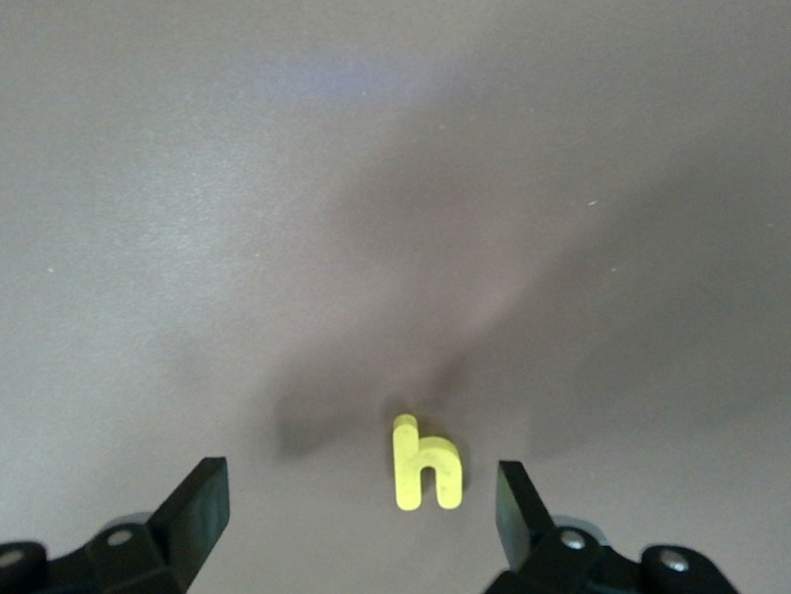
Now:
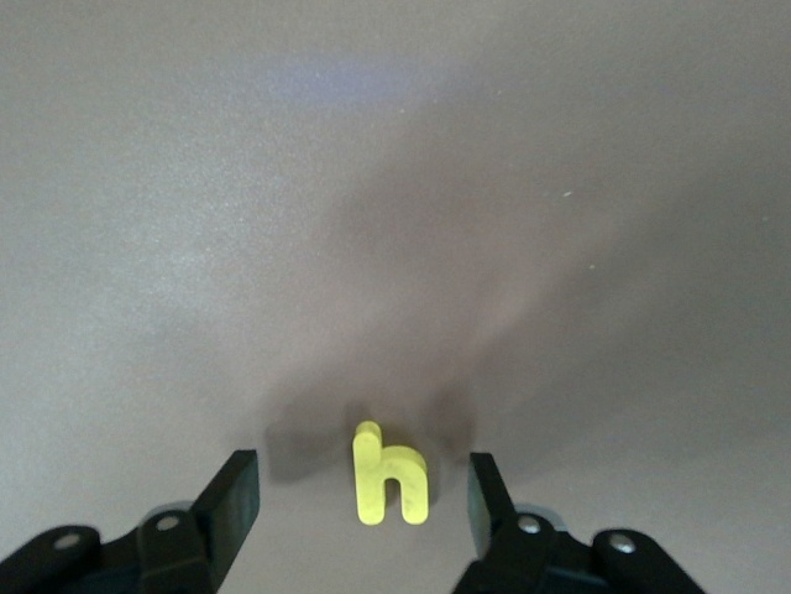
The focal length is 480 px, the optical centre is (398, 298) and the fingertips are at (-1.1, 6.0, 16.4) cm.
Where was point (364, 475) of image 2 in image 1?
[403, 465]
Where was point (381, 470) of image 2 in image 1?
[418, 460]
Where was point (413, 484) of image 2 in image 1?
[448, 471]
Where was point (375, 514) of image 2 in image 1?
[412, 500]
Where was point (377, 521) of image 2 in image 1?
[414, 507]
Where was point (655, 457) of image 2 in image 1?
[673, 432]
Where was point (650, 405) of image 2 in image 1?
[666, 384]
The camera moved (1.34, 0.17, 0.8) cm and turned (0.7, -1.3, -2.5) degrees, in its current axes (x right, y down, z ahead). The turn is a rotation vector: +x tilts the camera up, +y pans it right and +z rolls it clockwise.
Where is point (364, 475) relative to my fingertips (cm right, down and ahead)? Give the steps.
Same point in image 1: (403, 465)
Lens distortion: small
Corrected for the turn = (403, 465) rotated by (-0.7, 1.3, 2.5) degrees = (406, 472)
Disparity in x = 406 - 364 = 42 px
Pixels from centre = 406 - 398 = 8 px
Depth = (focal length * move right - pixels from centre * move ahead) / disparity = (480 * 1.34 - 8 * 0.8) / 42 = (643.2 - 6.4) / 42 = 636.8 / 42 = 15.2 cm
Right of the camera = (x - centre x) * depth / focal length = (364 - 398) * 15.2 / 480 = -1.1 cm
Down from the camera = (y - centre y) * depth / focal length = (475 - 298) * 15.2 / 480 = 5.6 cm
Offset = (right, down, depth) - fingertips = (-1.1, 5.6, 15.2) - (-1.1, 6.0, 16.4) = (0.0, -0.4, -1.2) cm
Between the fingers? yes
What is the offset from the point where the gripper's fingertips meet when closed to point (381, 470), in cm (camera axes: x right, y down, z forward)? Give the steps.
Same point in image 1: (418, 460)
Lens distortion: small
Corrected for the turn = (418, 460) rotated by (-0.7, 1.3, 2.5) degrees = (422, 468)
Disparity in x = 422 - 381 = 41 px
Pixels from centre = 422 - 398 = 24 px
Depth = (focal length * move right - pixels from centre * move ahead) / disparity = (480 * 1.34 - 24 * 0.8) / 41 = (643.2 - 19.2) / 41 = 624 / 41 = 15.2 cm
Right of the camera = (x - centre x) * depth / focal length = (381 - 398) * 15.2 / 480 = -0.5 cm
Down from the camera = (y - centre y) * depth / focal length = (470 - 298) * 15.2 / 480 = 5.4 cm
Offset = (right, down, depth) - fingertips = (-0.5, 5.4, 15.2) - (-1.1, 6.0, 16.4) = (0.6, -0.6, -1.2) cm
Between the fingers? yes
